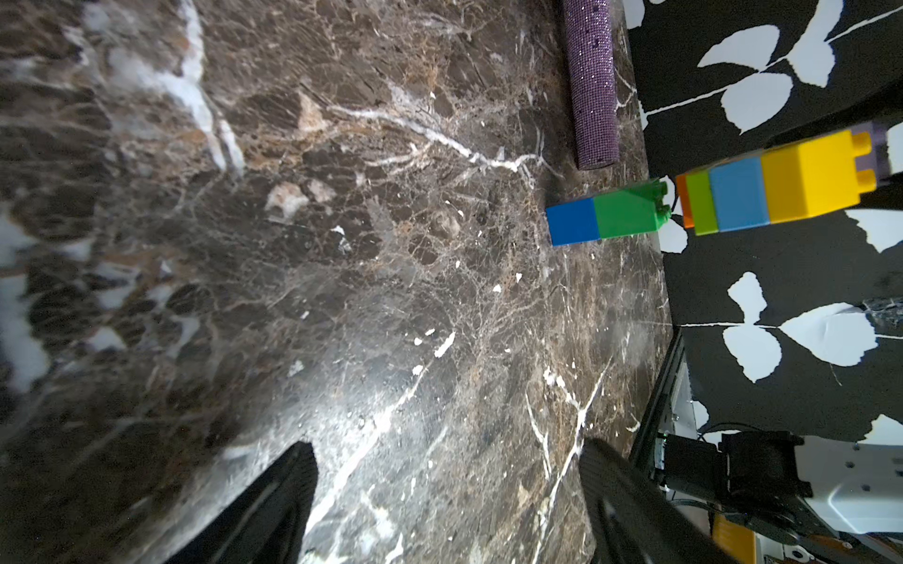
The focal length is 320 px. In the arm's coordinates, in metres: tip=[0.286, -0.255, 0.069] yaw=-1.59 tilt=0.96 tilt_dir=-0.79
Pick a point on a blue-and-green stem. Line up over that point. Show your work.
Blue-and-green stem: at (601, 219)
Going straight down, the gripper lands at: (351, 417)
Error right in the picture ≈ 0.180 m
Error up in the picture ≈ 0.111 m
Picture right, in the arm's axes = (cos(yaw), sin(yaw)) = (cos(-1.59), sin(-1.59)) = (-0.019, -1.000)
Picture up, in the arm's axes = (-sin(yaw), cos(yaw)) = (1.000, -0.019)
Move = error right × picture right + error up × picture up = 0.180 × (-0.019, -1.000) + 0.111 × (1.000, -0.019) = (0.108, -0.182) m
New position = tip + move = (0.286, -0.255) + (0.108, -0.182) = (0.394, -0.437) m
Length of the move = √(0.108² + (-0.182)²) = 0.212 m
Lined up before the move (within 0.02 m)? 0.212 ≥ 0.02, so no
